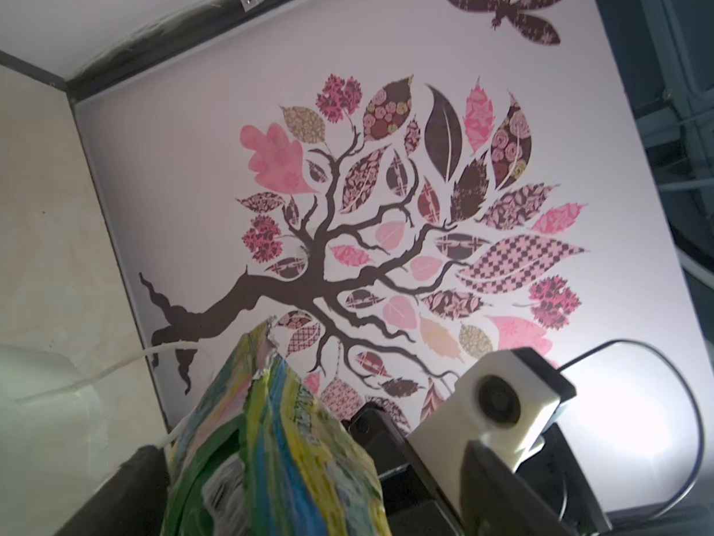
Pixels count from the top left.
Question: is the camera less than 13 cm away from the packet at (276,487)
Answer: yes

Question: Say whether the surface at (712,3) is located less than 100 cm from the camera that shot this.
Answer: no

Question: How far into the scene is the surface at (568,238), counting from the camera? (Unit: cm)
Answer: 70.7 cm

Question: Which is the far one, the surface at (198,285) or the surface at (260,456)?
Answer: the surface at (198,285)

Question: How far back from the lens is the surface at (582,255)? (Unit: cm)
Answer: 70.8 cm

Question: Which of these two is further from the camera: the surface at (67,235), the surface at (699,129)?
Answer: the surface at (699,129)

